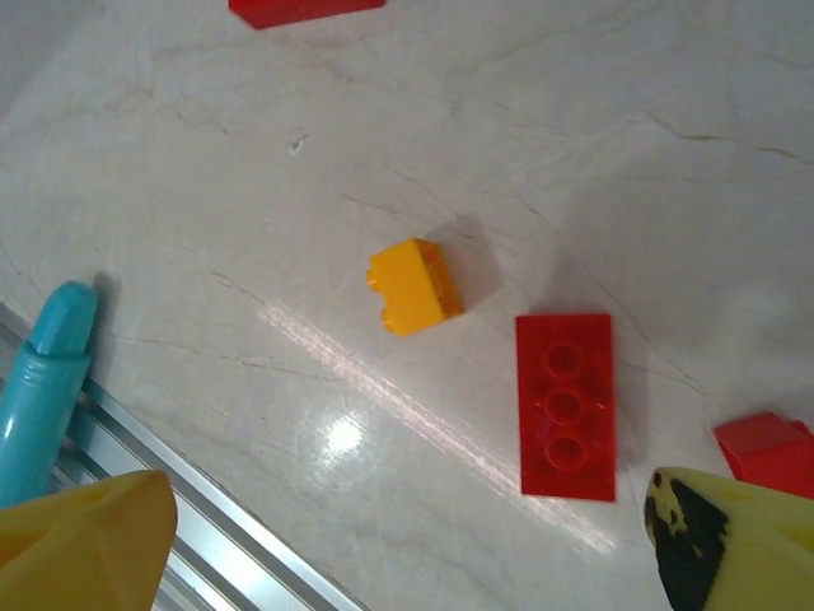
[request] To reach the red lego at pixel (564, 349), which way would the block at pixel (411, 276) need to slide across the image, right or left?
a. left
b. right
[reply] b. right
[request] is the red lego at pixel (564, 349) too wide for a gripper opening of 56 millimetres?
a. No
b. Yes
[reply] a. No
